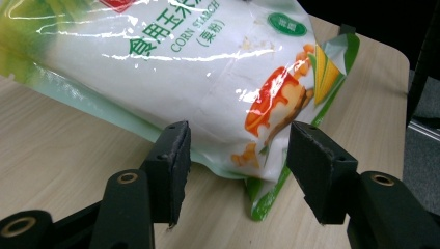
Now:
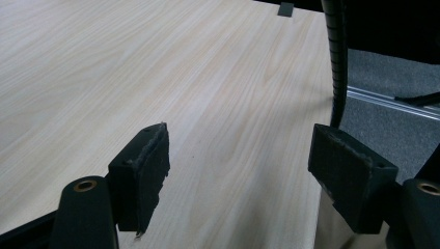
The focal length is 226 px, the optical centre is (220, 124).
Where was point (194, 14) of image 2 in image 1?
hidden
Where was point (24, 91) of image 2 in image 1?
[51, 114]
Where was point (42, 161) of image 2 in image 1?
hidden
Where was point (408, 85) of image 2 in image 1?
[425, 103]
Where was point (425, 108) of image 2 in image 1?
[438, 130]
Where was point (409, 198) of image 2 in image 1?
on the gripper
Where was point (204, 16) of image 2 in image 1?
hidden
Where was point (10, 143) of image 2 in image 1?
[38, 192]
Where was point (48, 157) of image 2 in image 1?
hidden
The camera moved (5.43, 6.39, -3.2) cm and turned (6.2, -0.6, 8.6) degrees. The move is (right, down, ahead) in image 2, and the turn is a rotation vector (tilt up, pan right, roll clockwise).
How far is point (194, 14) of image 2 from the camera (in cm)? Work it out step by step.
In image 1: hidden, so can't triangulate
Depth ≈ 32.8 cm
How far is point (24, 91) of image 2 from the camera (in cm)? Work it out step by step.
In image 1: (51, 114)
Lens distortion: small
With the camera's turn undone = (51, 114) rotated by (-6.2, 0.6, -8.6) degrees = (56, 164)
Disparity in y = 164 - 91 = 73 px
Pixels from centre = 164 - 124 = 40 px
Depth = (focal length · move down - pixels from centre · move ahead) / disparity = (226 · 6.39 - 40 · (-3.2)) / 73 = (1444.14 - (-128)) / 73 = 1572.14 / 73 = 21.5 cm
